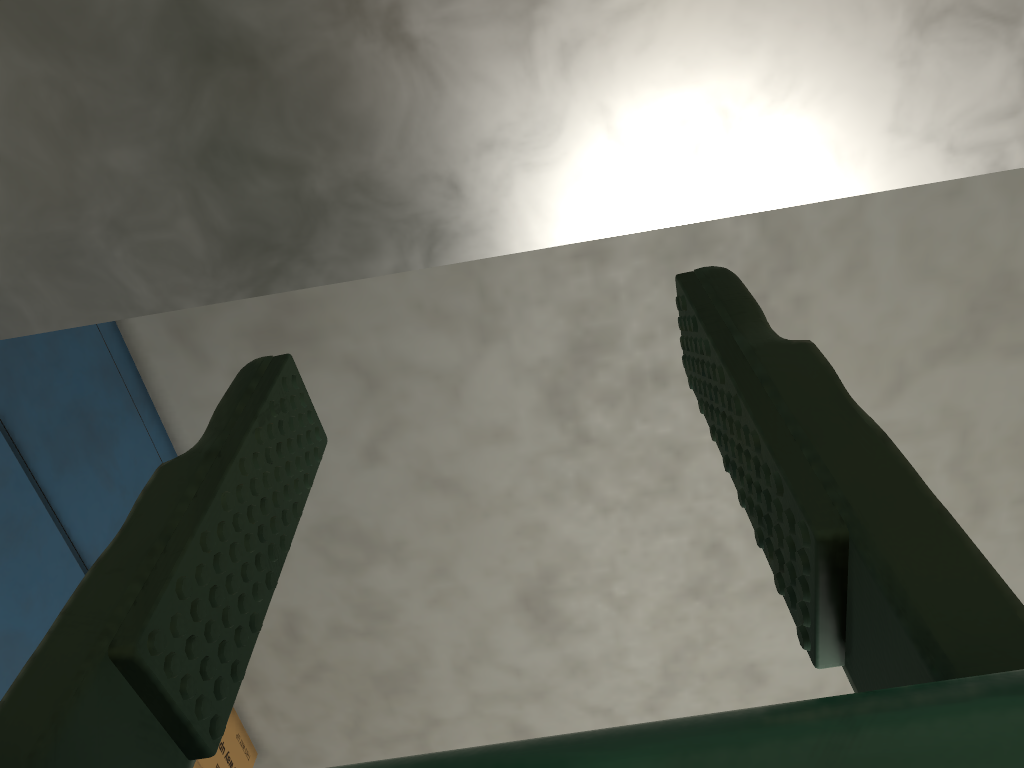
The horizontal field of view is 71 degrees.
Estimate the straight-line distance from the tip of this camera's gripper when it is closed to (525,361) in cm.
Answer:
136.6

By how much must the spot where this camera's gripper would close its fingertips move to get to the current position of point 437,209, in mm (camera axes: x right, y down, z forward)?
(-46, -112, 340)

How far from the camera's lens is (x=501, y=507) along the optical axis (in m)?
1.687

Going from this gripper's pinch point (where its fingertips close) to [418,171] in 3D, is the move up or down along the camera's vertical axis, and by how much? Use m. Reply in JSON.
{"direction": "up", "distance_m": 0.134}

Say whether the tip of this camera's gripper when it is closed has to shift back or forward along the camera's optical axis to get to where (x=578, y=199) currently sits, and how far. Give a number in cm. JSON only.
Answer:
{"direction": "forward", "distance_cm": 33.6}

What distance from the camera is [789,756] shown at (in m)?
0.042

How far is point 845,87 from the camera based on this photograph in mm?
448

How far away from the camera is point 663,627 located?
1.856 metres

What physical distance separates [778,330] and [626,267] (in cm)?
34.9

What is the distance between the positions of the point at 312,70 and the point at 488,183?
0.129 m

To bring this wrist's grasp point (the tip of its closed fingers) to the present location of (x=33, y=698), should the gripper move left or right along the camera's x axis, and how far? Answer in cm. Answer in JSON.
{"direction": "left", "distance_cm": 4.6}

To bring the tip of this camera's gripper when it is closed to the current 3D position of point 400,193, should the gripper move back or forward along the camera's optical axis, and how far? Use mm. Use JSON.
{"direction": "forward", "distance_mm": 336}

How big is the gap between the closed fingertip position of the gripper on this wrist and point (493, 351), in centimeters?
135.8

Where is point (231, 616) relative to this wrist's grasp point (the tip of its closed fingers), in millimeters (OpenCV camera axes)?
(-35, 39, -46)

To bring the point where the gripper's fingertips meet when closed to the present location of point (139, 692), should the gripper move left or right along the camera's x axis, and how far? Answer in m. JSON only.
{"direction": "left", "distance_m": 0.039}

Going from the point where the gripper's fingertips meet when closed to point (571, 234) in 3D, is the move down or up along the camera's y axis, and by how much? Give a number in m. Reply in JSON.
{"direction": "up", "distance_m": 0.096}

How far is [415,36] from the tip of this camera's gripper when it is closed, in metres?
0.362

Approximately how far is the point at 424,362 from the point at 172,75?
42.38 inches

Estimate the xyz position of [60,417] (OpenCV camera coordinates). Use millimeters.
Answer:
(-813, 60, 1286)

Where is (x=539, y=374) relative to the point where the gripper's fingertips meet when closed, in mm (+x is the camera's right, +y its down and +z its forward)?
(63, -13, 1379)
